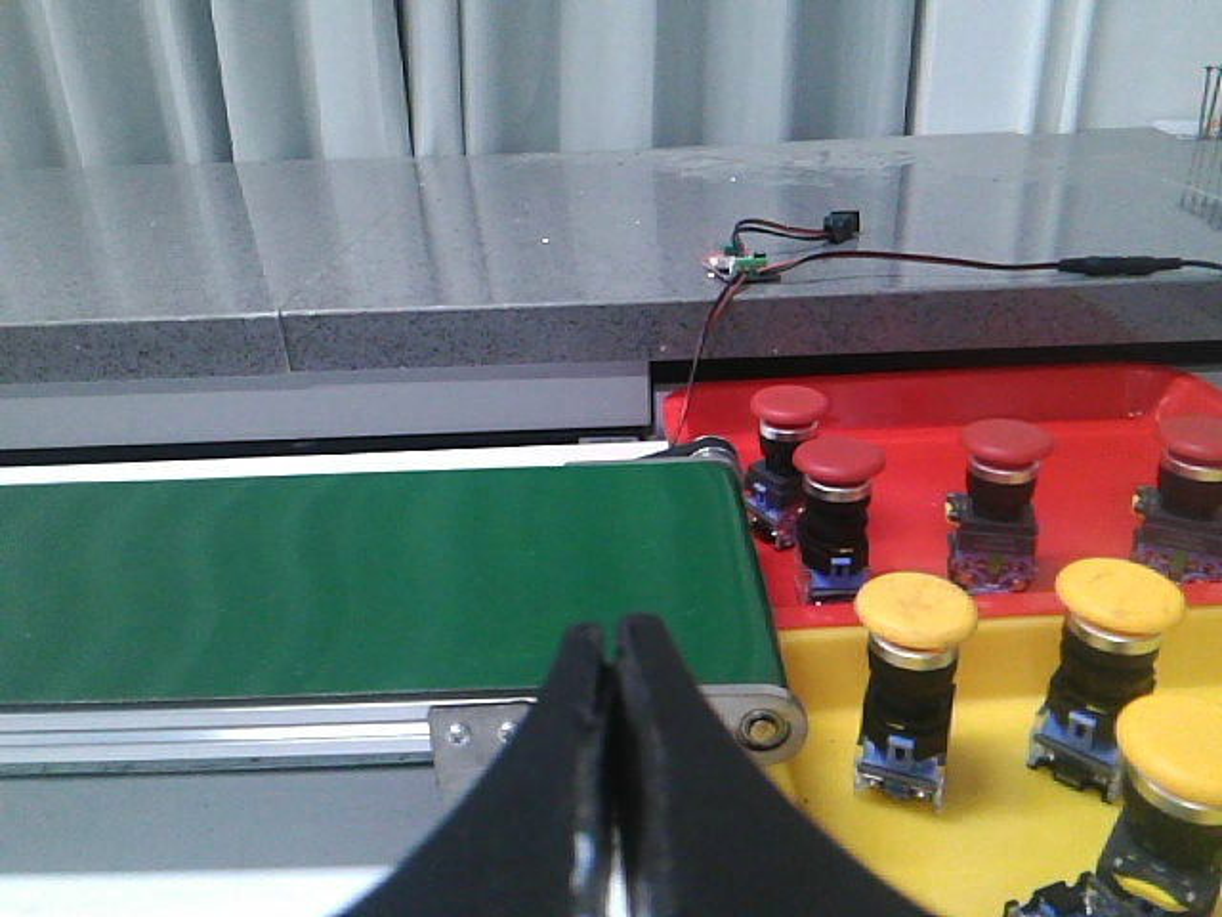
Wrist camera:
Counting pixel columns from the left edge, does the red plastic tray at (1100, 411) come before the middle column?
no
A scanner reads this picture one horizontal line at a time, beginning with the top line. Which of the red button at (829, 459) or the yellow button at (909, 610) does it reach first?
the red button
